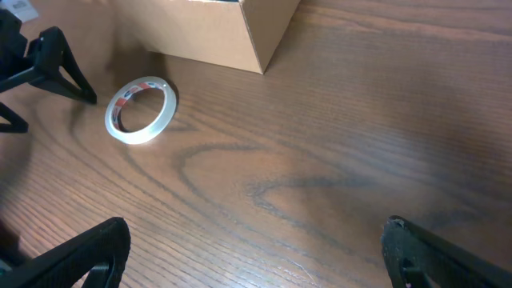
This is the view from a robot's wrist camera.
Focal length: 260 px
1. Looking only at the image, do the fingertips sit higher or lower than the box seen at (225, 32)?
Lower.
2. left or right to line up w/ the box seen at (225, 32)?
Left.
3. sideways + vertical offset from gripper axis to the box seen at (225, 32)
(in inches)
Left: 1.2 inches and up: 2.5 inches.
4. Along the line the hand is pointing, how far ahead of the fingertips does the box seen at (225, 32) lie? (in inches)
Approx. 8.9 inches.
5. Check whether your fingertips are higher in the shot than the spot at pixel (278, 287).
Yes.
